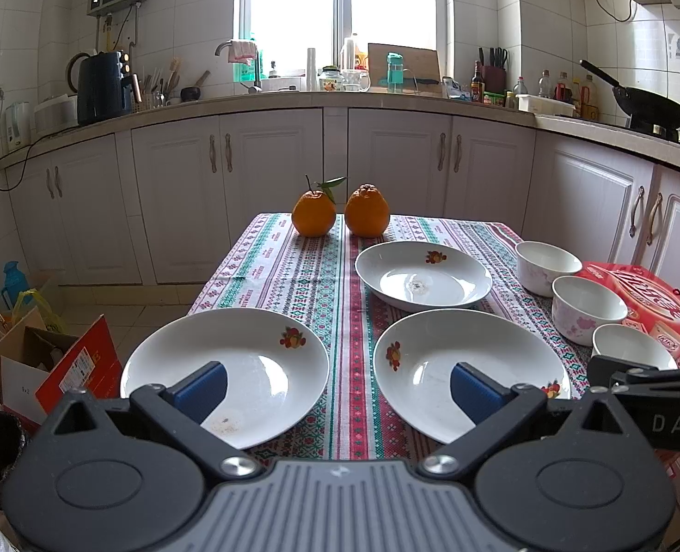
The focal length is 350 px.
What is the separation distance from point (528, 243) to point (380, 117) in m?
0.83

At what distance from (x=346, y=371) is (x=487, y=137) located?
118.1 centimetres

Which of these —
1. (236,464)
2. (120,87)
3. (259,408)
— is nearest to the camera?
(236,464)

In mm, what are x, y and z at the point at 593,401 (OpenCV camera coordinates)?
(71, 34, 72)

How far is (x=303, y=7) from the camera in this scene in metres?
1.37

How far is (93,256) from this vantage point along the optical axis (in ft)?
4.26

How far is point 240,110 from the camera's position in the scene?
1069 mm

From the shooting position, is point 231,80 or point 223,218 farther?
point 231,80

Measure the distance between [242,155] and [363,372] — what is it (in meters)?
1.07

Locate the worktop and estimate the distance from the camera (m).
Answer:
[297,269], 0.505 m

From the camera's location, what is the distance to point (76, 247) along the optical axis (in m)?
1.27

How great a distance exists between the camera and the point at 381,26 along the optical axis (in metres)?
1.43

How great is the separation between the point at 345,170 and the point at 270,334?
0.98 metres

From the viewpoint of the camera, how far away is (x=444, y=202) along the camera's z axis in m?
1.28

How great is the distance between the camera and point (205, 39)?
1318mm

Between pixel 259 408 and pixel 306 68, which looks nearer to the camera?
pixel 259 408

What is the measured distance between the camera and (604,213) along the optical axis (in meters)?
0.81

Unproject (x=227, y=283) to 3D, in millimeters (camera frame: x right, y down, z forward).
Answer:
(-157, 10, 464)
